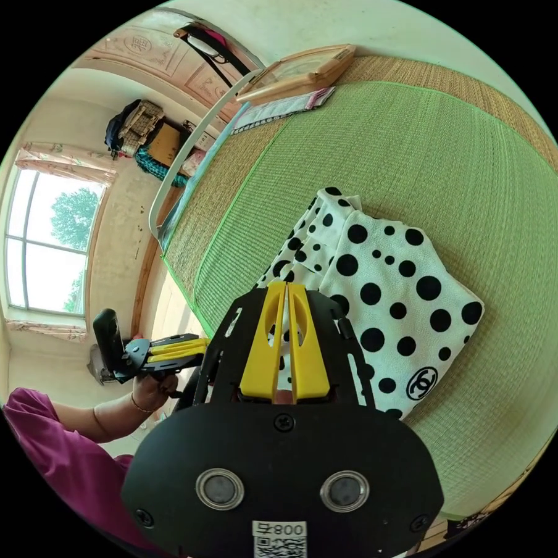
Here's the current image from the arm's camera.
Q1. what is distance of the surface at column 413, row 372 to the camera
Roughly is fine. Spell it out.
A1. Thirteen centimetres

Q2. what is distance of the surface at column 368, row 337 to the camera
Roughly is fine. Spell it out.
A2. Seventeen centimetres

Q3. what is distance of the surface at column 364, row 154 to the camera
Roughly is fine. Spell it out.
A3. Twenty-one centimetres

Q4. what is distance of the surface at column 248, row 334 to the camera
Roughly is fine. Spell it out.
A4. Eight centimetres

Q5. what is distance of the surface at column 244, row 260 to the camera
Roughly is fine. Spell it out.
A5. Thirty-one centimetres

